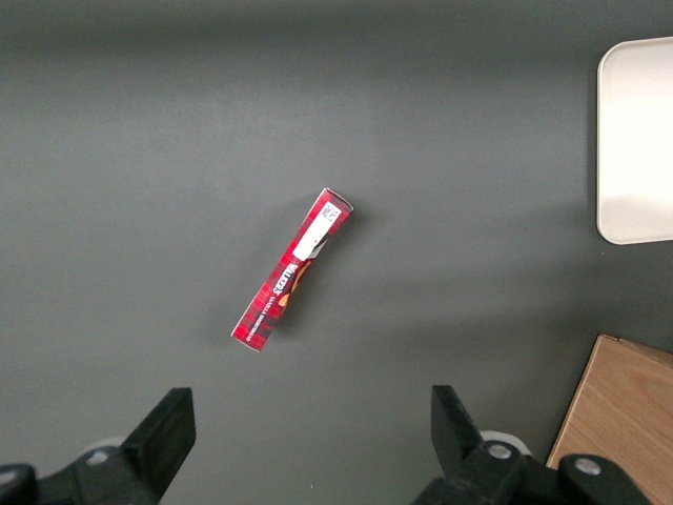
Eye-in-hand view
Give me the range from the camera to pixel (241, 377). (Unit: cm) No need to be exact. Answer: 59
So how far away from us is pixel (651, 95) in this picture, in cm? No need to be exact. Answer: 54
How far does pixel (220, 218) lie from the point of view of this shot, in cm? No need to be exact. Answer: 56
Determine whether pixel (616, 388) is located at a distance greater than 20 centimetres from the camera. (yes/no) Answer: yes
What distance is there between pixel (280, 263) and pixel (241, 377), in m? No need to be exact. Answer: 0.20
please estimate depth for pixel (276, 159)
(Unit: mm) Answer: 547
